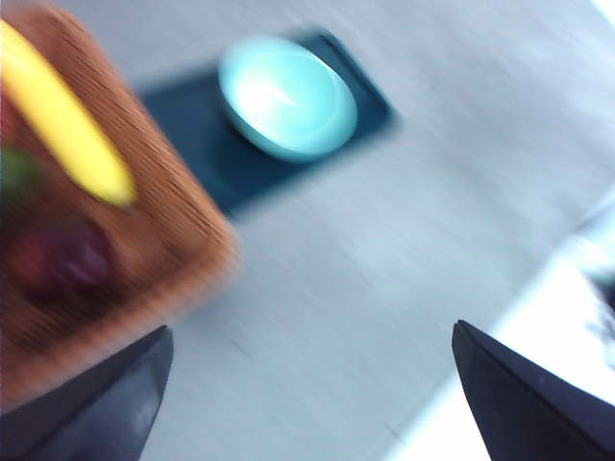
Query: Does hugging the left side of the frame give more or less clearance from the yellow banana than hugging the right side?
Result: less
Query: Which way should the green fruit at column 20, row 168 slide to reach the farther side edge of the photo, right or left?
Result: right
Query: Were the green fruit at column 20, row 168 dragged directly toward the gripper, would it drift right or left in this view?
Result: right
